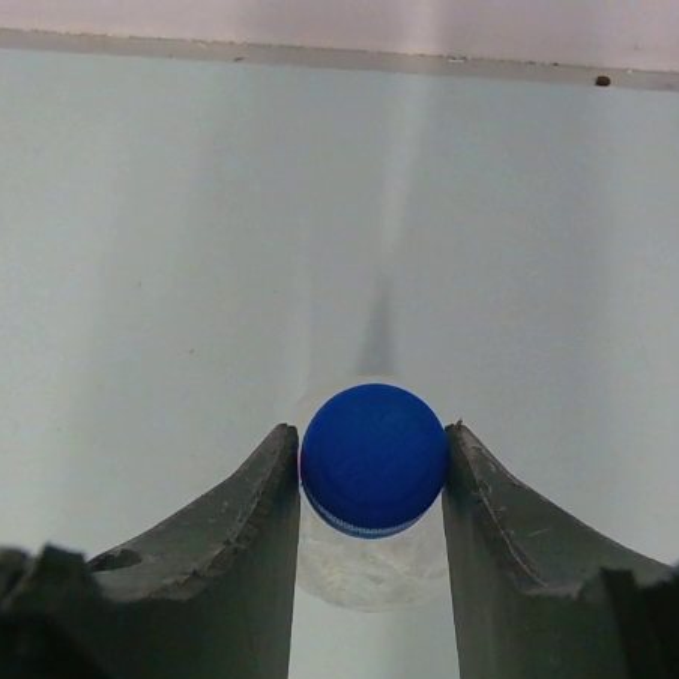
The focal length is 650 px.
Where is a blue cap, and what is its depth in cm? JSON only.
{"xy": [376, 446], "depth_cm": 12.8}
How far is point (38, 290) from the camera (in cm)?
39.2
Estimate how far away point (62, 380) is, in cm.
37.3
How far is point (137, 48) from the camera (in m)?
0.46
